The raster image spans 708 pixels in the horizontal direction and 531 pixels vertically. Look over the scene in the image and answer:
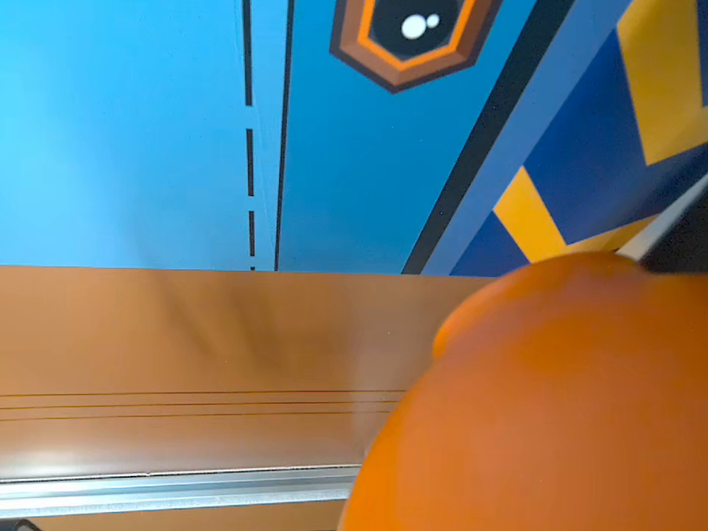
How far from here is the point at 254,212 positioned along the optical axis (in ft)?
0.674

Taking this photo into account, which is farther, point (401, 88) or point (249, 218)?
point (249, 218)

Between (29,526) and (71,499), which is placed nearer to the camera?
(29,526)

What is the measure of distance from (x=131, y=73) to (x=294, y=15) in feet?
0.167

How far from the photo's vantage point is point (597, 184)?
0.205m

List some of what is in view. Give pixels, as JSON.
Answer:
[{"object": "plain orange bowl", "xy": [682, 487]}, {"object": "orange wall", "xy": [41, 457]}]

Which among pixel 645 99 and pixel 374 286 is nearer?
pixel 645 99

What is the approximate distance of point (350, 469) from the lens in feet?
2.559

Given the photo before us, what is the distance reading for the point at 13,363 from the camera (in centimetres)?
32.7

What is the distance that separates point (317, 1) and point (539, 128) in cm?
8.8

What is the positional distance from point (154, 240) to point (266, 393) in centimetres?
23.4

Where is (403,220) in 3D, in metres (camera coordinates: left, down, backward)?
(-0.021, -0.018, -0.218)

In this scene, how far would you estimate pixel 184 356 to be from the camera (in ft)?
1.108

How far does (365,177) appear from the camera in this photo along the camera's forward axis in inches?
7.57

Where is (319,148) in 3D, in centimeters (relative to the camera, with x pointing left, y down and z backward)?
(1.2, -3.8, -17.8)

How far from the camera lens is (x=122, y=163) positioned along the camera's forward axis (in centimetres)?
17.7

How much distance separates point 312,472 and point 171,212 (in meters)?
0.657

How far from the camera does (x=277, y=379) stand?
1.290 feet
